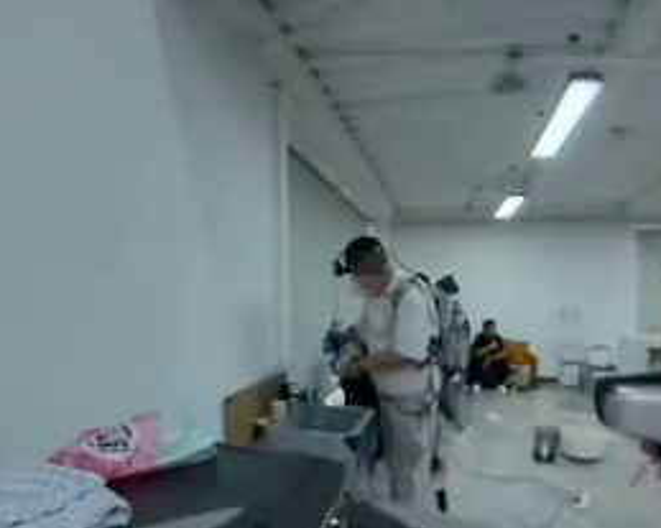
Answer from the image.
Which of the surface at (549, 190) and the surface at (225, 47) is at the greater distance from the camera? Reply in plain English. Comparing the surface at (225, 47) and the surface at (549, 190), the more distant object is the surface at (549, 190).
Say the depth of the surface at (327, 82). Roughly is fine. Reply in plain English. The camera sees the surface at (327, 82) at a depth of 2.6 m.
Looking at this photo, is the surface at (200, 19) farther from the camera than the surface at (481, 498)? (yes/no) No.
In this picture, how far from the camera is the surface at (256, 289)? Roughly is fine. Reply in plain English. From the lens, the surface at (256, 289) is about 1.9 m away.
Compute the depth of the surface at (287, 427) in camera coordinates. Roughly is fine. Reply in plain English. The depth at the surface at (287, 427) is 1.7 m.
